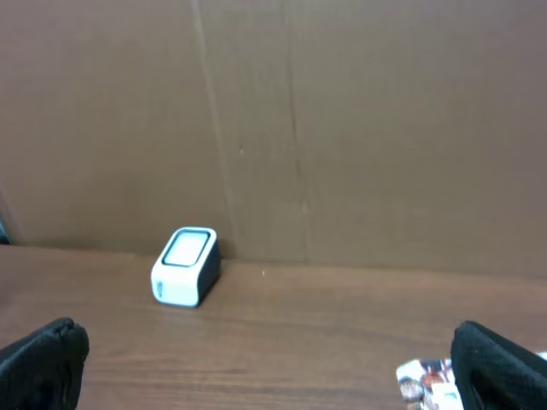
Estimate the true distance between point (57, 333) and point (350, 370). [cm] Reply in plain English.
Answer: Around 44.8 cm, point to point.
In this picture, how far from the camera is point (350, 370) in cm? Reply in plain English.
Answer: Close to 46.6 cm.
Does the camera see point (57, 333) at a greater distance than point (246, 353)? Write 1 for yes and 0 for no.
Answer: 0
